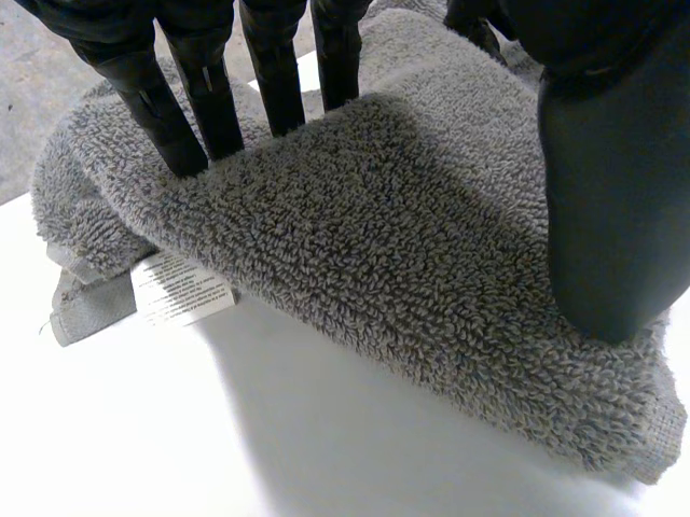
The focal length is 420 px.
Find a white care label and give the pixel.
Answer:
[178, 289]

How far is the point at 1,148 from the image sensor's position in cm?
55.8

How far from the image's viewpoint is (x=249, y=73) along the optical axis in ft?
2.210

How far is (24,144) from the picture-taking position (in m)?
0.568

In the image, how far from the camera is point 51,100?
22.22 inches

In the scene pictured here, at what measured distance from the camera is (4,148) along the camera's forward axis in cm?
56.0
